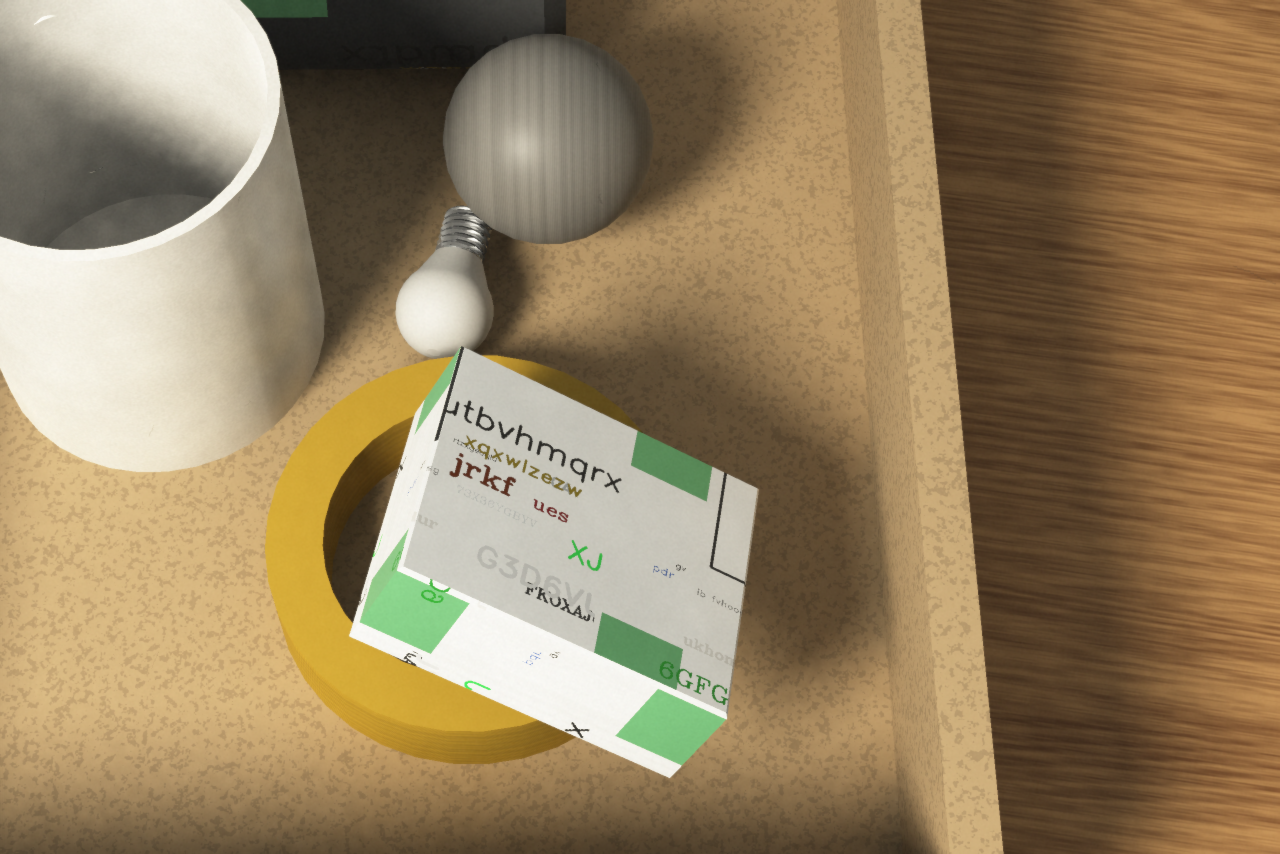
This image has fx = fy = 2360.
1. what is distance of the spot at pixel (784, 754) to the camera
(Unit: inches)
23.6 inches
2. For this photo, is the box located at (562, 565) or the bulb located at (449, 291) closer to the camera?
The box
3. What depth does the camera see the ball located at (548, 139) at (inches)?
24.1 inches
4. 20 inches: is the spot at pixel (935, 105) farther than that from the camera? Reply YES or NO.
YES
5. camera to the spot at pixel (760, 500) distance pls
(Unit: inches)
24.9 inches
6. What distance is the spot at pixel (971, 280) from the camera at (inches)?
26.3 inches
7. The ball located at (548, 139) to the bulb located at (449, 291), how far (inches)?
2.0 inches
